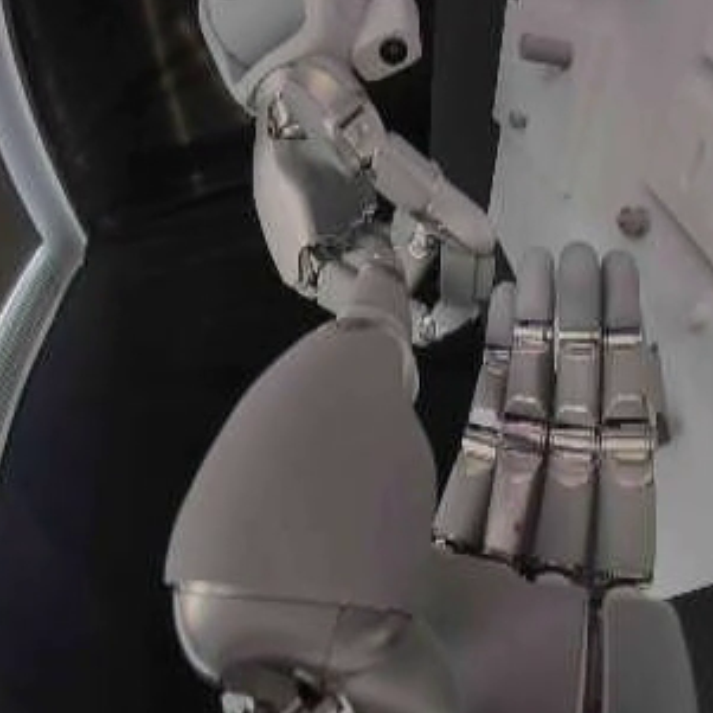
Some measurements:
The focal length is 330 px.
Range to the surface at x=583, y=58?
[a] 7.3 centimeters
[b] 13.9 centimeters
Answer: b
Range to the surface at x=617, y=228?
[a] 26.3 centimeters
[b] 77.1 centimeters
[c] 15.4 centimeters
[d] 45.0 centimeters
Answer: c
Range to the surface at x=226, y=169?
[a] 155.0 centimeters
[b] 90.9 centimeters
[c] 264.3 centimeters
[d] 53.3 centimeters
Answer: a
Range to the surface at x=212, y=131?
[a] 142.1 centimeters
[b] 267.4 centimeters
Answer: a
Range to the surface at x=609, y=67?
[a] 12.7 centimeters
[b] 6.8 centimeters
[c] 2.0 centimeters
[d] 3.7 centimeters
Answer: a
